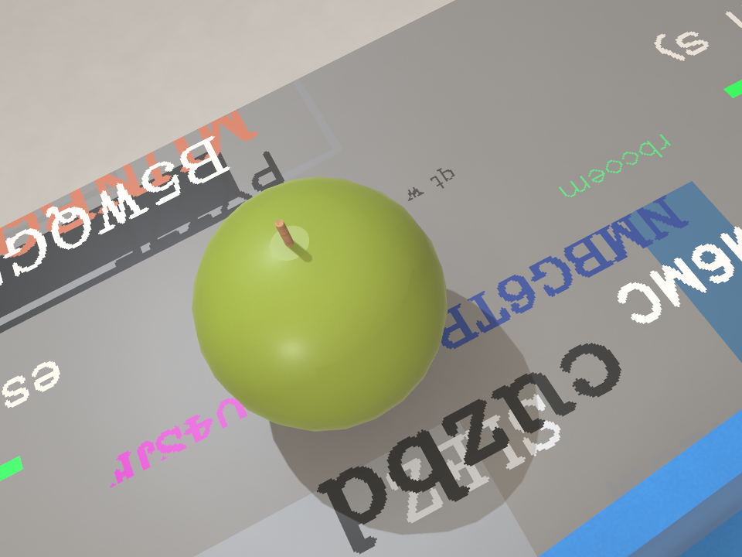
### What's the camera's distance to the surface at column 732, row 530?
243 millimeters

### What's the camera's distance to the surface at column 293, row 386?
234 millimeters

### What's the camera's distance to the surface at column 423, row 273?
244 millimeters

